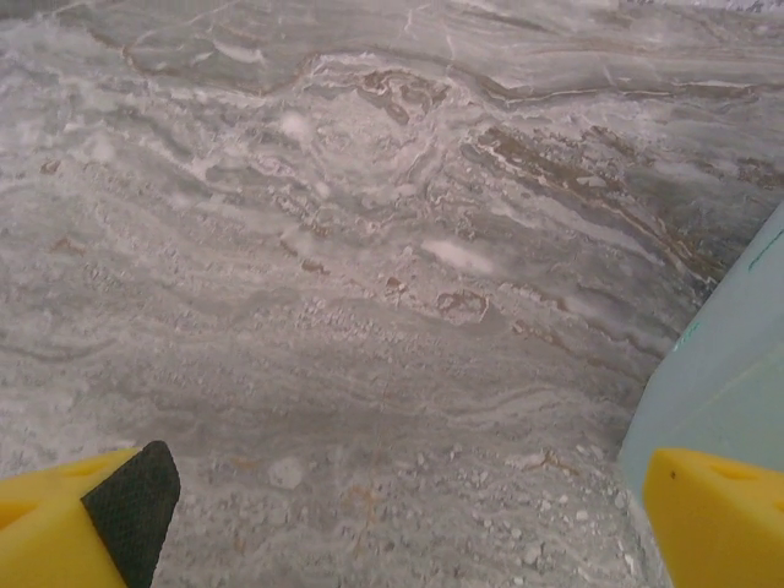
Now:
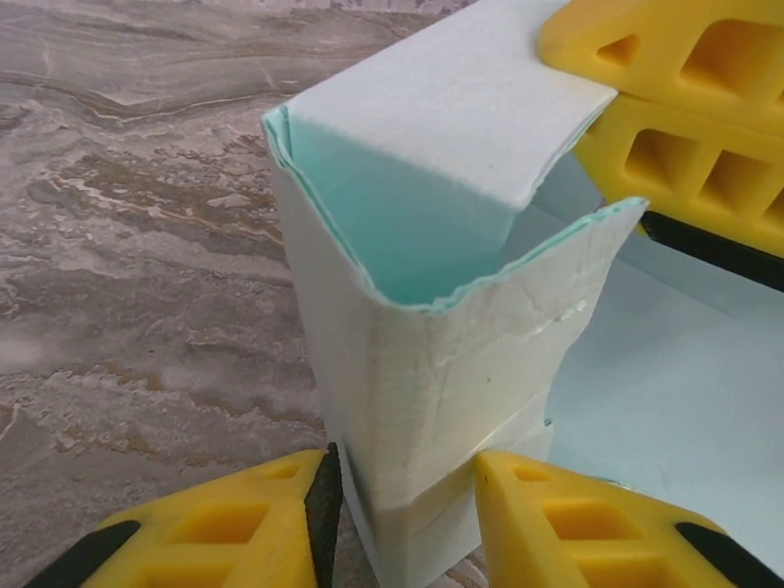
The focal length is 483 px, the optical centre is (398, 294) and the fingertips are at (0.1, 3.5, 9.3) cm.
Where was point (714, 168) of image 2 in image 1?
out of view
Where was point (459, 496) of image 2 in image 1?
out of view
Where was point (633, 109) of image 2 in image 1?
out of view
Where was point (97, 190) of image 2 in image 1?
[502, 157]
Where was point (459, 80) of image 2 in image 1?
out of view
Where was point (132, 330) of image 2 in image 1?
[543, 265]
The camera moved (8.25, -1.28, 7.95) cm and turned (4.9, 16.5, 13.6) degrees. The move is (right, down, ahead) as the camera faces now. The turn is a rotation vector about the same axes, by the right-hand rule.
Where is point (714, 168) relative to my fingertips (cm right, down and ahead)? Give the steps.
Match in image 1: out of view, so can't triangulate
Depth ≈ 8.7 cm
Right of the camera = (x − centre x) × depth / focal length = (714 − 398) × 8.7 / 483 = 5.7 cm
Down from the camera = (y − centre y) × depth / focal length = (168 − 294) × 8.7 / 483 = -2.3 cm
Offset = (right, down, depth) − fingertips = (5.7, -2.3, 8.7) − (0.1, 3.5, 9.3) = (5.6, -5.8, -0.6) cm
Is that point where the fingertips would close? no
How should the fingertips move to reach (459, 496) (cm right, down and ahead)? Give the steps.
Match in image 1: out of view, so can't triangulate
Depth ≈ 9.9 cm
Right of the camera = (x − centre x) × depth / focal length = (459 − 398) × 9.9 / 483 = 1.3 cm
Down from the camera = (y − centre y) × depth / focal length = (496 − 294) × 9.9 / 483 = 4.1 cm
Offset = (right, down, depth) − fingertips = (1.3, 4.1, 9.9) − (0.1, 3.5, 9.3) = (1.2, 0.6, 0.6) cm
Is that point where the fingertips would close? yes
